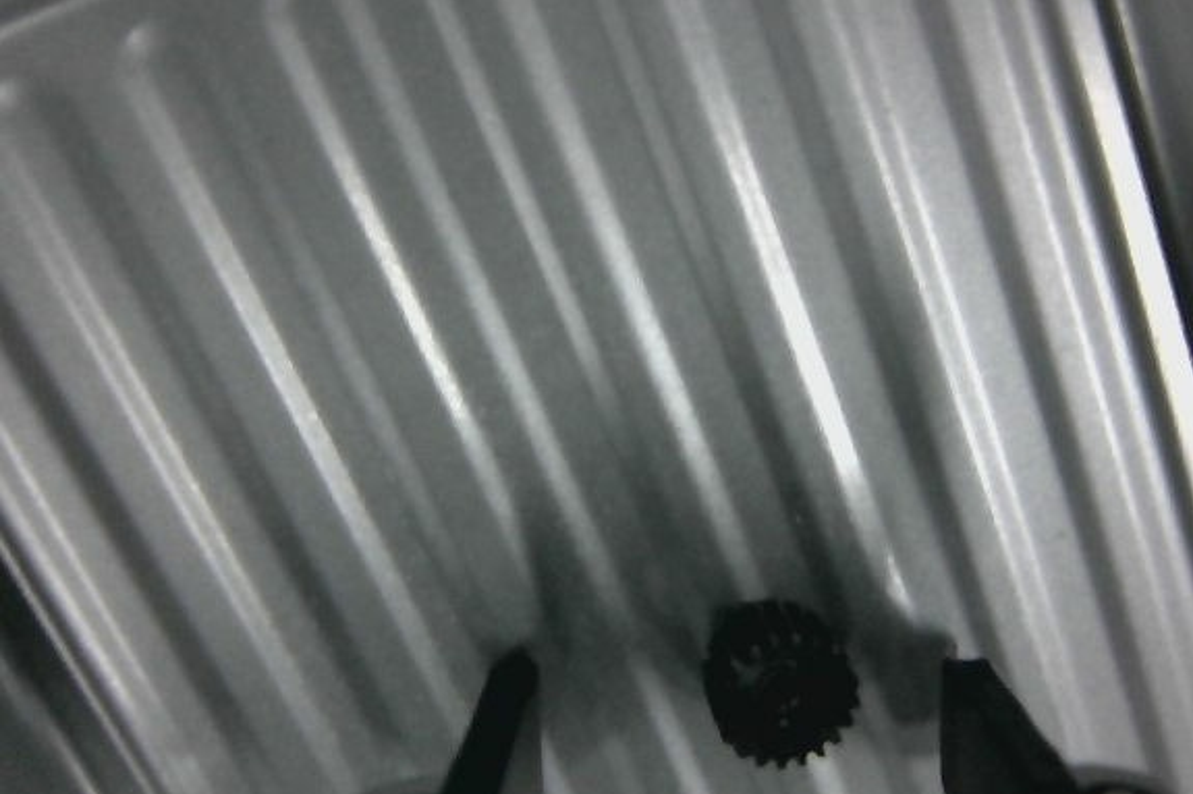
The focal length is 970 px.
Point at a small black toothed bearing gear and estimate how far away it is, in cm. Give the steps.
Position in the image: (781, 683)
Opposite edges: (764, 601), (796, 759)
Size in the image = √((796 − 764)² + (759 − 601)²) = 161 px
Actual size ≈ 2.4 cm
Distance from the camera = focal length × actual size ÷ size in the image = 970 × 2.4 ÷ 161 = 14.5 cm
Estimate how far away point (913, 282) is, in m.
0.142
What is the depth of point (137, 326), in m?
0.137
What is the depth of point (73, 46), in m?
0.128
